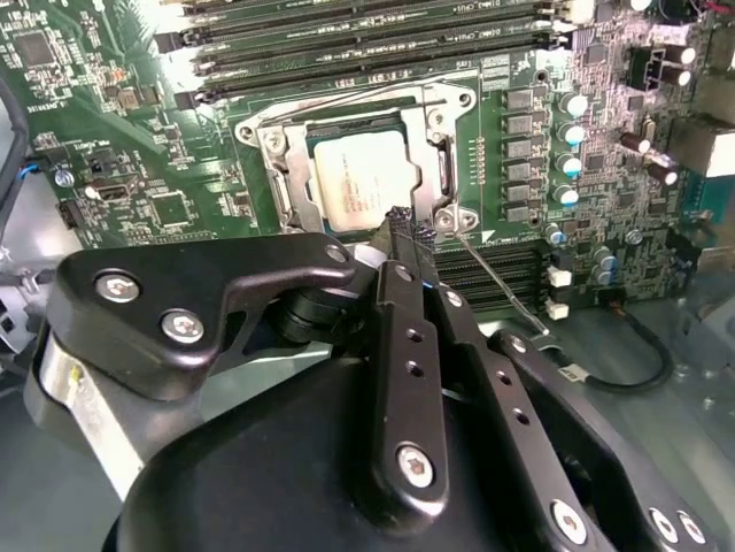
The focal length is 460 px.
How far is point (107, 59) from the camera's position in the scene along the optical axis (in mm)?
181

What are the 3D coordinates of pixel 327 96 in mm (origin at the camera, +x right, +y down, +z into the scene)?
(-15, -73, 187)

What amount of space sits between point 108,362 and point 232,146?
0.491ft

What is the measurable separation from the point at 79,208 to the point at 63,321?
0.17m

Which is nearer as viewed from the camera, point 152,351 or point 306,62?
point 152,351

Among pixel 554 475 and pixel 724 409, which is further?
pixel 724 409

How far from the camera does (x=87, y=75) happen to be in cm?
18.4

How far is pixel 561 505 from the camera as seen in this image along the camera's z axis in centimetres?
6.6

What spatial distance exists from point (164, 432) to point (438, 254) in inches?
7.02

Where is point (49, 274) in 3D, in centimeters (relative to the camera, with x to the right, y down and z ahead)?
(-17.5, 0.0, 25.0)

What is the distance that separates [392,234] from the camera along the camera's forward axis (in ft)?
0.48

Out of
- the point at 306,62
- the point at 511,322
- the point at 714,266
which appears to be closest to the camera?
the point at 306,62

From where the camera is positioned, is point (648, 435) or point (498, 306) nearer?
point (648, 435)

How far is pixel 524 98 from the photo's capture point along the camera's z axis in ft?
0.61

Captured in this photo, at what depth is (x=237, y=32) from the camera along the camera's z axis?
0.568ft

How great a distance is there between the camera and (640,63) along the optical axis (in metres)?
0.18

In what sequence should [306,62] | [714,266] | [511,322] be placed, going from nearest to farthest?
[306,62]
[714,266]
[511,322]

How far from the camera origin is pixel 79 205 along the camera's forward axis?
0.21 meters

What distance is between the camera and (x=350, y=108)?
0.19 metres

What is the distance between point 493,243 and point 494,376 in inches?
5.72

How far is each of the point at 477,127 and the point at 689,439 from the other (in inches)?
5.97

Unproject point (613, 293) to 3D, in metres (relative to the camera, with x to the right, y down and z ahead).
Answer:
(0.133, 0.011, 0.243)

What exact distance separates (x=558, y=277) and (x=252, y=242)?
6.44 inches
